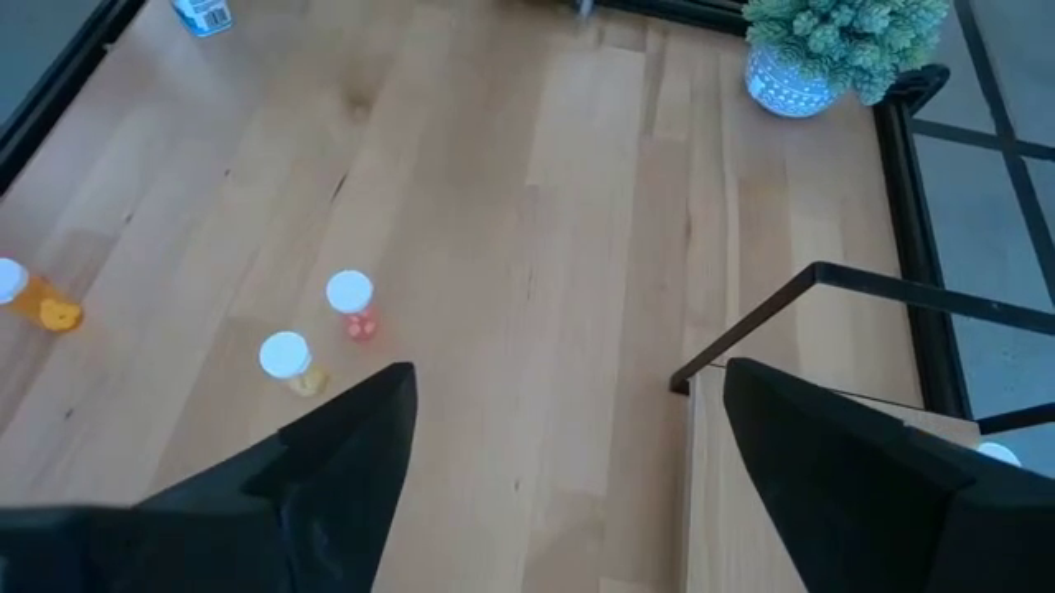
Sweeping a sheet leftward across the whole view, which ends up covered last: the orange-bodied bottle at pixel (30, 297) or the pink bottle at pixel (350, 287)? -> the orange-bodied bottle
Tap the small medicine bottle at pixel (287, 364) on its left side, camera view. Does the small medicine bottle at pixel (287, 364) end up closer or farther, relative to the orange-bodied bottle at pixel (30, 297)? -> farther
